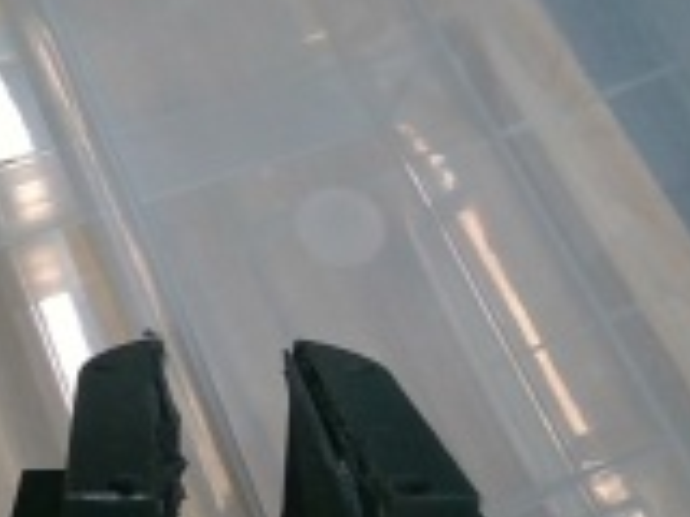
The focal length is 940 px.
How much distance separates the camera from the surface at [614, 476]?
~28.9 centimetres
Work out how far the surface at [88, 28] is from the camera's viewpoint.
~34.8 centimetres
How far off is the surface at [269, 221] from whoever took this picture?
~32.3 centimetres
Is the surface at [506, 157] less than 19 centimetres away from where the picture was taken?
no
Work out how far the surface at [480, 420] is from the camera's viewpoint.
~29.3 centimetres
